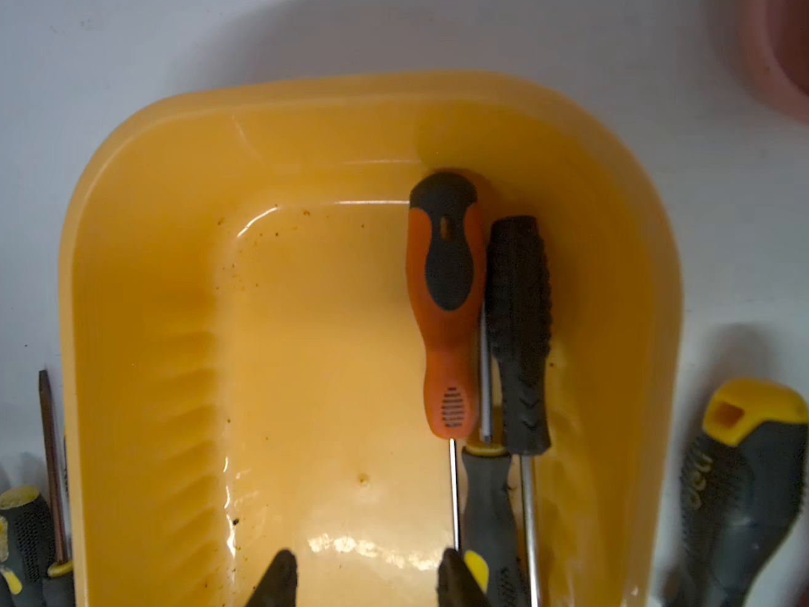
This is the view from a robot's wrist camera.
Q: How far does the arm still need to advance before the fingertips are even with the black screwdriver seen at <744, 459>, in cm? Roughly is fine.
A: Close to 3 centimetres.
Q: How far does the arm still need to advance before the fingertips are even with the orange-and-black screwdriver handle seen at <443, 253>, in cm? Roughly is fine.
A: Close to 6 centimetres.
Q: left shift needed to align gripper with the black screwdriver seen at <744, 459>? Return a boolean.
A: false
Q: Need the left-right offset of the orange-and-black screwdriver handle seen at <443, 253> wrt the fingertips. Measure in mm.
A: 25 millimetres to the right, more or less.
